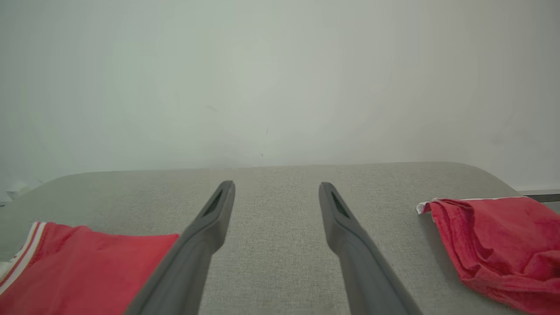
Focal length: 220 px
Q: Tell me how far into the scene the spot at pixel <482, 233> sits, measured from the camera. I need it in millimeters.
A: around 207 mm
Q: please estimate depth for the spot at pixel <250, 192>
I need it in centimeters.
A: around 37 cm
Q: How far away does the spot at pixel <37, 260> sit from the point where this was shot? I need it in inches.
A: around 10 in
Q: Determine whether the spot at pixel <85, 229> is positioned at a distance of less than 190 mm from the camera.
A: no
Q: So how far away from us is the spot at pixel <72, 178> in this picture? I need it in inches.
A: around 21 in
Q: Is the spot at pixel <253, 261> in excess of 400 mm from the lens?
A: no
